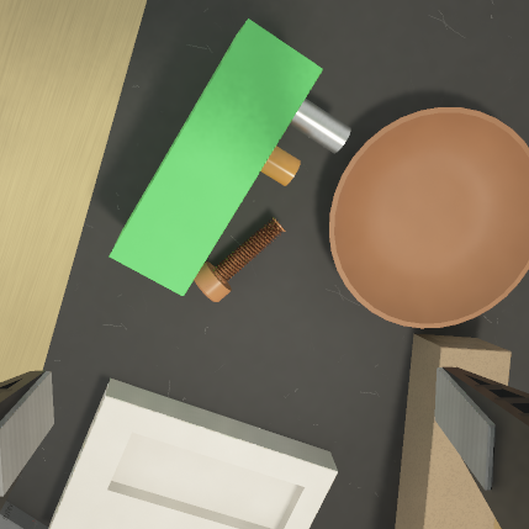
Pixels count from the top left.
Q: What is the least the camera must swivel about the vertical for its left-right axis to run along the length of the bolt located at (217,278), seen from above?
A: about 40 deg
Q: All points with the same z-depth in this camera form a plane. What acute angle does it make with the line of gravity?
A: about 72 deg
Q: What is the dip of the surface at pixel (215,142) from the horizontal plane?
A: about 0 deg
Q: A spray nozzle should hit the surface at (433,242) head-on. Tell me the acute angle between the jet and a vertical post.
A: about 0 deg
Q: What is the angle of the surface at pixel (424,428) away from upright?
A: about 0 deg
